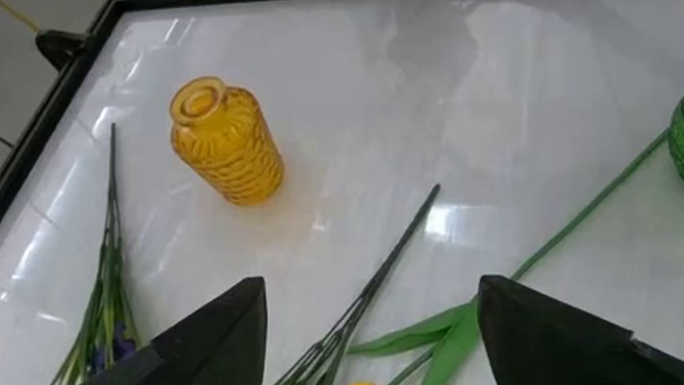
The surface at (x=269, y=24) or the surface at (x=436, y=173), which one's closer?
The surface at (x=436, y=173), it seems.
Let me know the depth of the surface at (x=673, y=137). Report lengths in inches.
Depth: 13.1 inches.
Depth estimate for the surface at (x=531, y=94), please. Report lengths in inches.
Somewhere near 16.5 inches.
Depth of the surface at (x=192, y=352) from the viewer? Report lengths in inches.
2.7 inches.
Is it the case that the surface at (x=502, y=224) is closer to the camera than the surface at (x=635, y=293)? (Y/N)
N.
